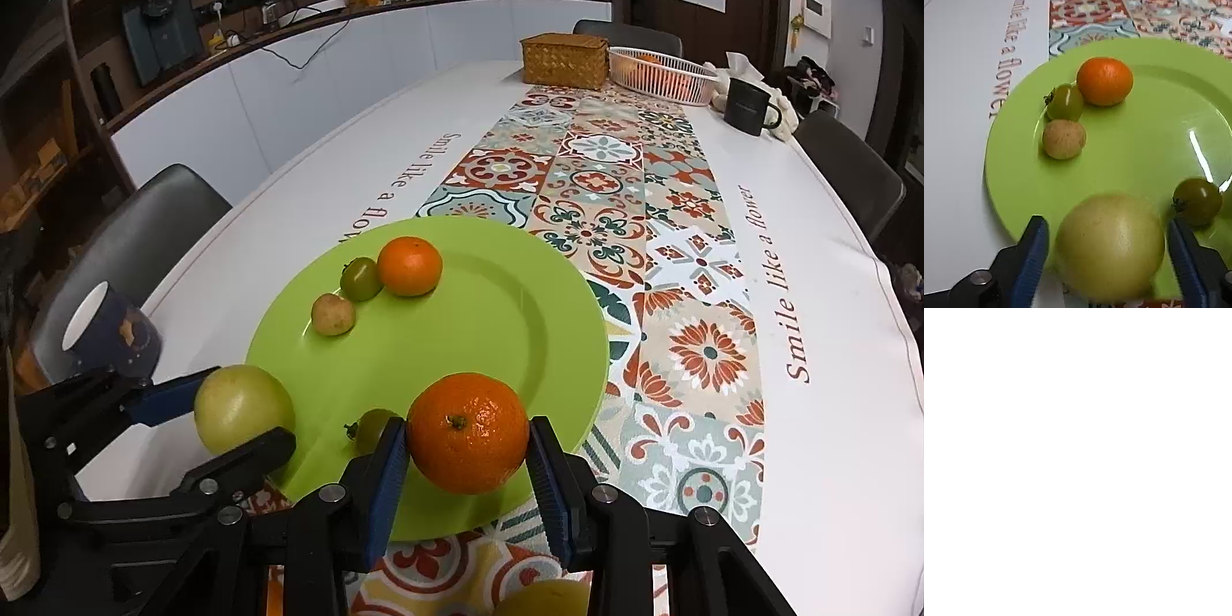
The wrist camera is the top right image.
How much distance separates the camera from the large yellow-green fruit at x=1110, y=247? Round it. ~9 centimetres
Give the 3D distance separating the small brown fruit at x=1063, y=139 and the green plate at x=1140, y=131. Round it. ~6 centimetres
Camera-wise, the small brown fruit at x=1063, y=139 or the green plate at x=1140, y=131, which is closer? the small brown fruit
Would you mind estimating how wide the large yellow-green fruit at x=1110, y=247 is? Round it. ~4 centimetres
